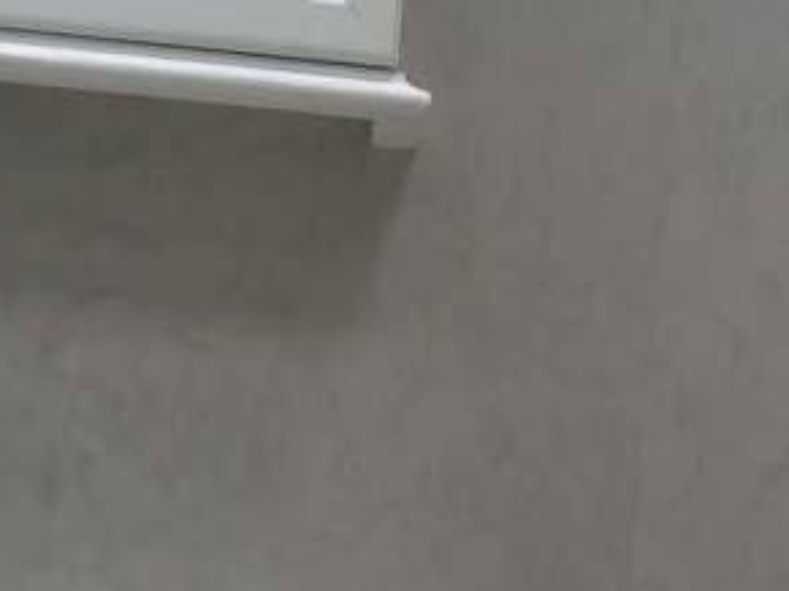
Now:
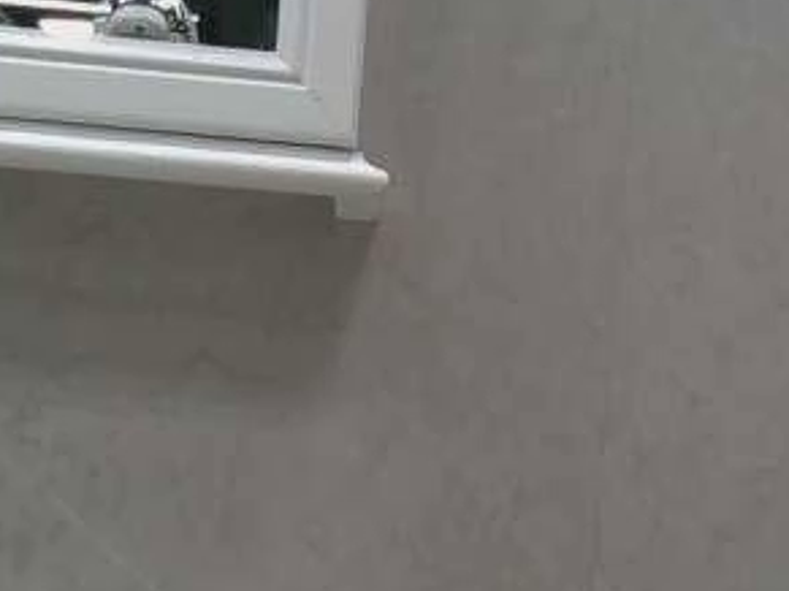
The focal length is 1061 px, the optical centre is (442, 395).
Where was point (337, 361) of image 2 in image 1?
[371, 295]
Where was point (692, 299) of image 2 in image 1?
[741, 235]
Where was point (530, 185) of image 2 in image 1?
[574, 113]
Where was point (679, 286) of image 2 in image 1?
[727, 221]
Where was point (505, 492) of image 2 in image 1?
[543, 432]
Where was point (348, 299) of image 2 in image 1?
[383, 230]
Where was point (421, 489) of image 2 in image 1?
[456, 428]
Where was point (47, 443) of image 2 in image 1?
[73, 375]
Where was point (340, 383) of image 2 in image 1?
[374, 317]
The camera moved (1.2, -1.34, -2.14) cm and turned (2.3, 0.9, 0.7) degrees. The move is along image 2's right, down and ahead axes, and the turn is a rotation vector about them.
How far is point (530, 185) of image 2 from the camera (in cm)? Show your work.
Match in image 1: (574, 113)
Lens distortion: small
Corrected for the turn = (574, 113) rotated by (-2.3, -0.9, -0.7) degrees = (553, 157)
Disparity in y = 157 - 185 = -28 px
Pixels from centre = 157 - 395 = -238 px
Depth = (focal length * move down - pixels from centre * move ahead) / disparity = (1061 * (-1.34) - (-238) * (-2.14)) / (-28) = (-1421.74 - 509.32) / (-28) = -1931.06 / (-28) = 69.0 cm
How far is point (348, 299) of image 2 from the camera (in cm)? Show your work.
Match in image 1: (383, 230)
Lens distortion: small
Corrected for the turn = (383, 230) rotated by (-2.3, -0.9, -0.7) degrees = (365, 274)
Disparity in y = 274 - 299 = -25 px
Pixels from centre = 274 - 395 = -121 px
Depth = (focal length * move down - pixels from centre * move ahead) / disparity = (1061 * (-1.34) - (-121) * (-2.14)) / (-25) = (-1421.74 - 258.94) / (-25) = -1680.68 / (-25) = 67.2 cm
